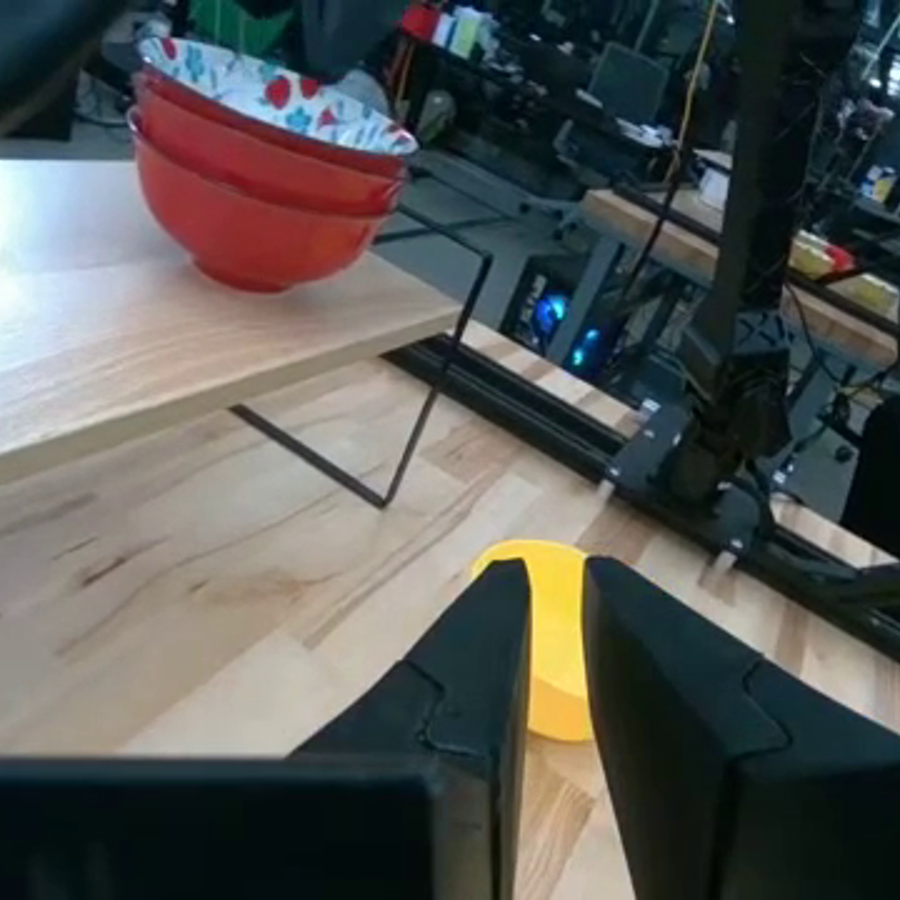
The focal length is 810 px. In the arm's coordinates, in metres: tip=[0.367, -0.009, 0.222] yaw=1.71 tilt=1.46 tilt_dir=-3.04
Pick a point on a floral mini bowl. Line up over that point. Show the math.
Floral mini bowl: at (246, 83)
Spot straight below the gripper: below the image
Offset right in the image: about -0.136 m
Offset up in the image: about 0.328 m
Image right, in the arm's axes = (cos(yaw), sin(yaw)) = (cos(1.71), sin(1.71)) = (-0.139, 0.990)
Image up, in the arm's axes = (-sin(yaw), cos(yaw)) = (-0.990, -0.139)
Move = offset right * image right + offset up * image up = -0.136 * (-0.139, 0.990) + 0.328 * (-0.990, -0.139) = (-0.306, -0.180) m
Target = tip + move = (0.367, -0.009) + (-0.306, -0.180) = (0.061, -0.189) m
Length of the move = sqrt((-0.306)^2 + (-0.180)^2) = 0.355 m
Lined up before the move (within 0.02 m)? 0.355 >= 0.02, so no
